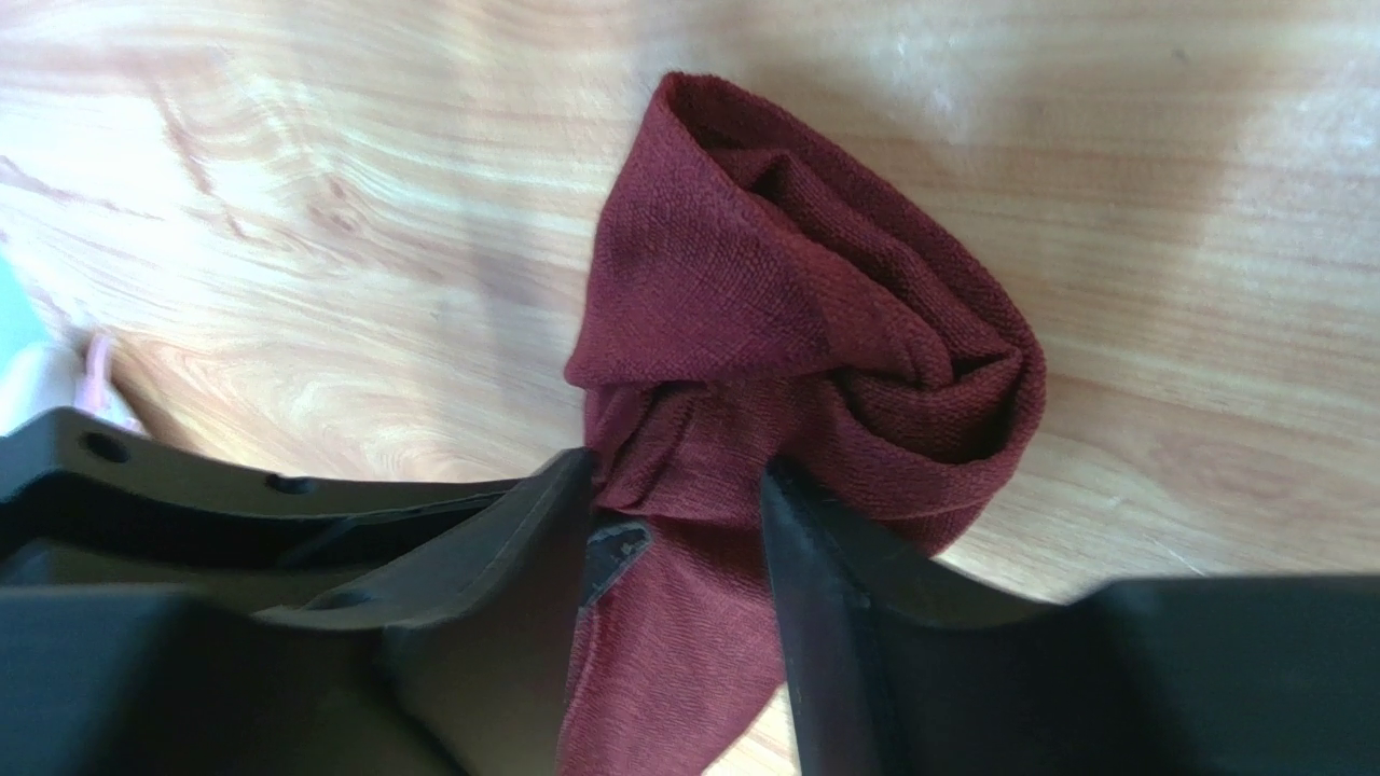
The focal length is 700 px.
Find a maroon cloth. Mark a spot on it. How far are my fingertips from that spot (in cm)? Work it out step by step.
Where the fingertips would meet: pixel (678, 465), depth ≈ 14.9 cm
Maroon cloth: pixel (802, 332), depth ≈ 11.4 cm
Ahead = object depth - fingertip depth = 11.4 - 14.9 = -3.5 cm
Right of the fingertips ≈ 2.0 cm
Down from the fingertips ≈ -2.6 cm
Total distance = sqrt(ahead^2 + right^2 + down^2) = sqrt((-3.5)^2 + 2.0^2 + (-2.6)^2) = 4.8 cm
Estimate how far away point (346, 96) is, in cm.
18.7
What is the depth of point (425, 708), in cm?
5.9
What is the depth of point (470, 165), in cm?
17.3
